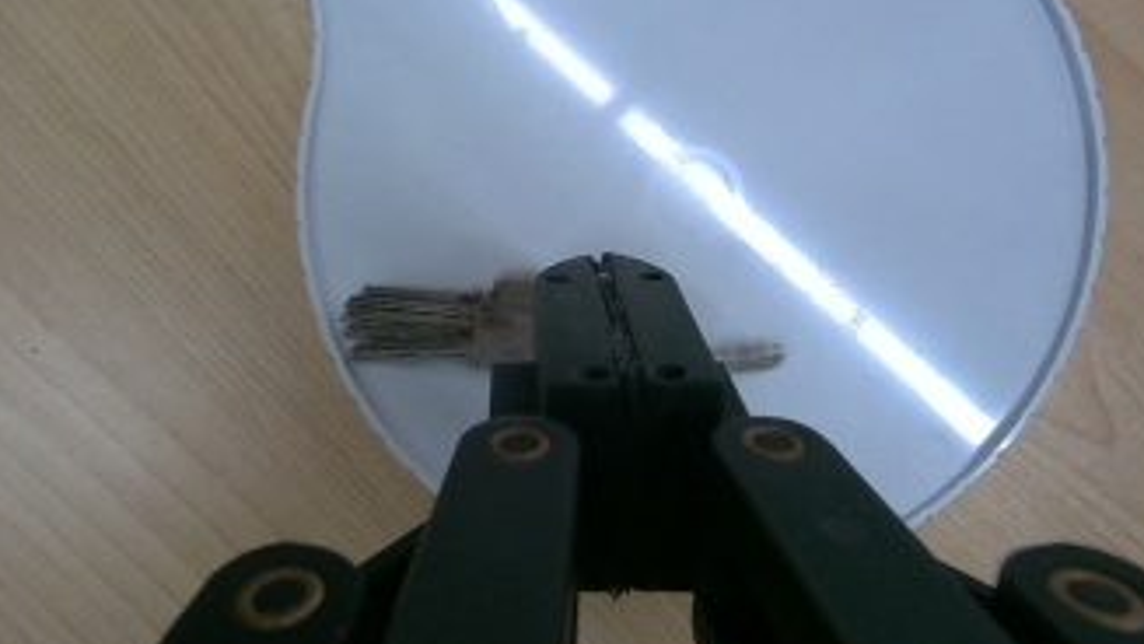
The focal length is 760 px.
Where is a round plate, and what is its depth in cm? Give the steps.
Position in the image: (718, 68)
Edges: (302, 189), (1100, 189)
Span in pixels = 1100 - 302 = 798 px
Actual span ≈ 17.3 cm
Distance = focal length · actual span / span in pixels = 760 · 17.3 / 798 = 16.5 cm
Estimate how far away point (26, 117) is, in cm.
18.0
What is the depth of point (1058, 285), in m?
0.163
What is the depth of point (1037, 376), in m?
0.163
